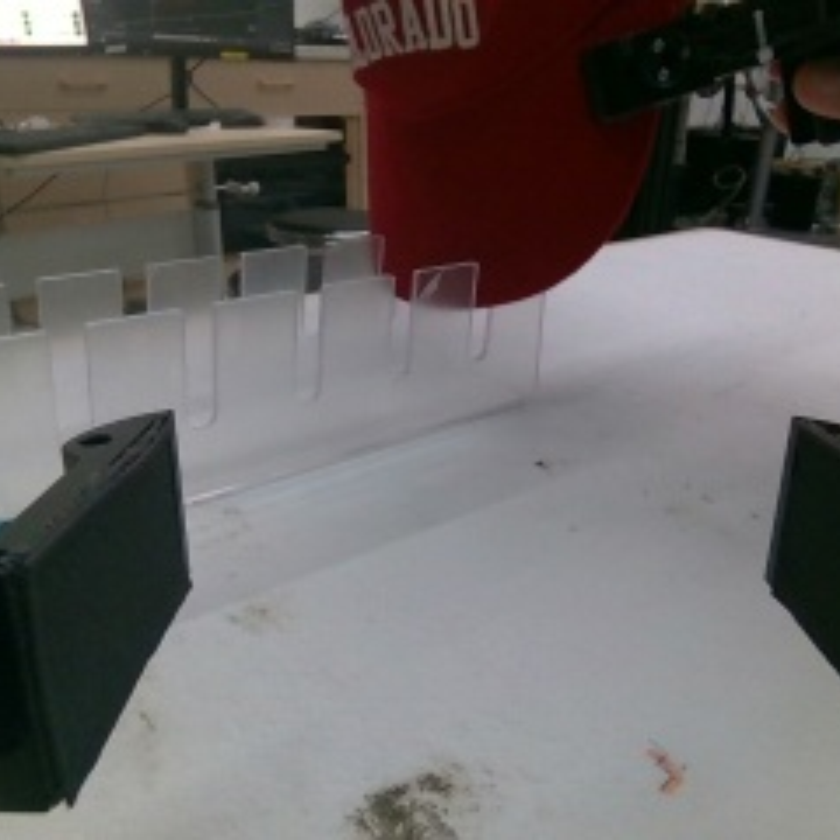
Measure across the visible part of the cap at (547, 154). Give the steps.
Physical size ~ 10.6 cm
Edges: (369, 154), (649, 154)
Apparent size = 649 - 369 = 280 px
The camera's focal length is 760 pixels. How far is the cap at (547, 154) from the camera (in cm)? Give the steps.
Depth = focal length * physical size / apparent size = 760 * 10.6 / 280 = 28.8 cm
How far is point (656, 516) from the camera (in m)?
0.255
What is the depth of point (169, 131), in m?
1.647
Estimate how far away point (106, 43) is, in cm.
169.6
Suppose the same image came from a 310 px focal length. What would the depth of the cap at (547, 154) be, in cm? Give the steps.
Depth = focal length * physical size / apparent size = 310 * 10.6 / 280 = 11.7 cm
